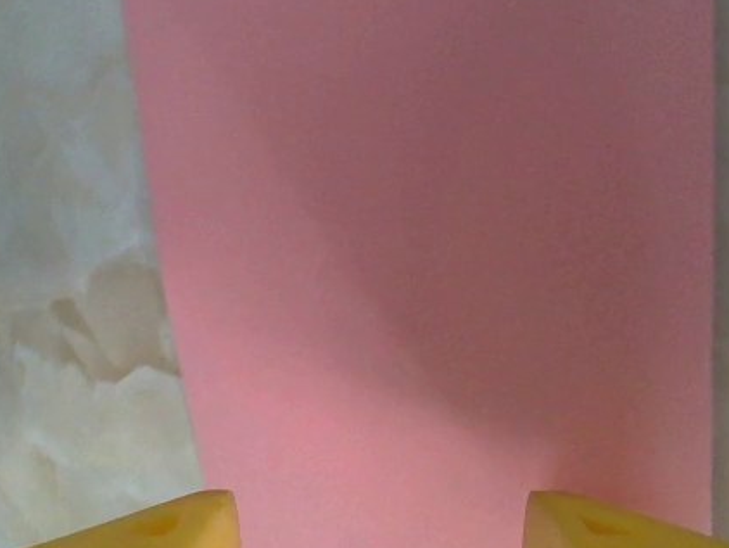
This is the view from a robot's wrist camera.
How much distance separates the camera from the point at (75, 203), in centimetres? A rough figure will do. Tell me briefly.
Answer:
Looking through the camera, the point at (75, 203) is about 15 cm away.
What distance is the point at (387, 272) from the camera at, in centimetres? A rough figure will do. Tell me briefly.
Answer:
The range from the camera to the point at (387, 272) is 11 cm.
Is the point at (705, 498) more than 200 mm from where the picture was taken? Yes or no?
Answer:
No
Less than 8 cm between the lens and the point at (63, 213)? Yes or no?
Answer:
No
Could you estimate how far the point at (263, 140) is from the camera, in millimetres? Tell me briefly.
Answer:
Along the camera's viewing axis, the point at (263, 140) is 116 mm out.
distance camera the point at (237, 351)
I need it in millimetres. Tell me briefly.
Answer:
The point at (237, 351) is at a depth of 131 mm.
